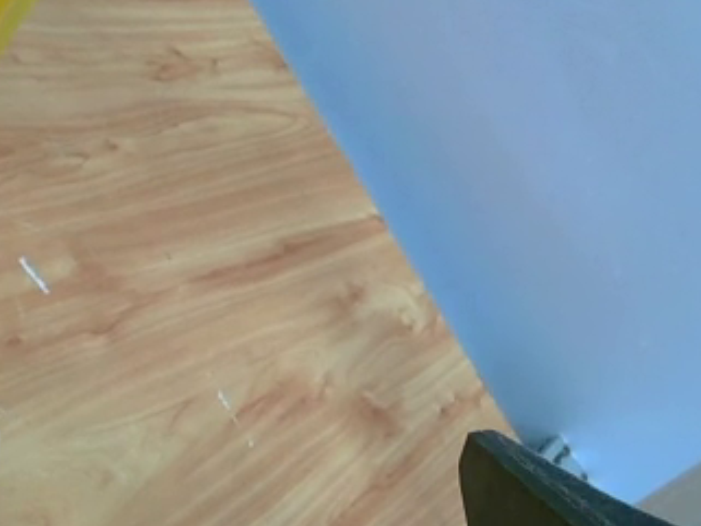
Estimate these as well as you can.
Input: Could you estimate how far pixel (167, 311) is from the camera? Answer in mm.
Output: 539 mm
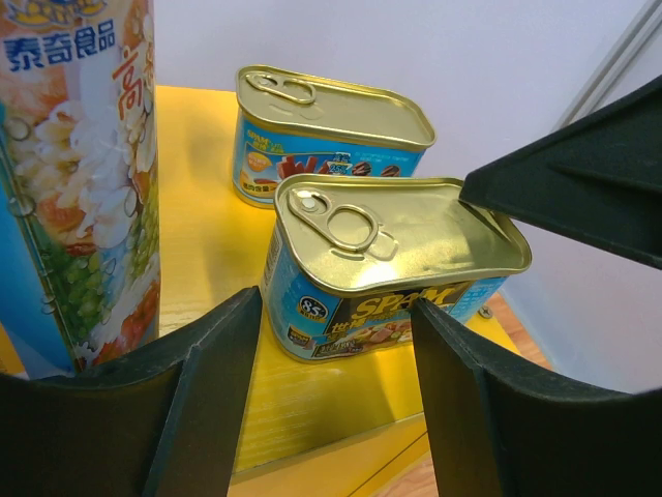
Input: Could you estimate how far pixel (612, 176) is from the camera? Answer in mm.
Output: 139 mm
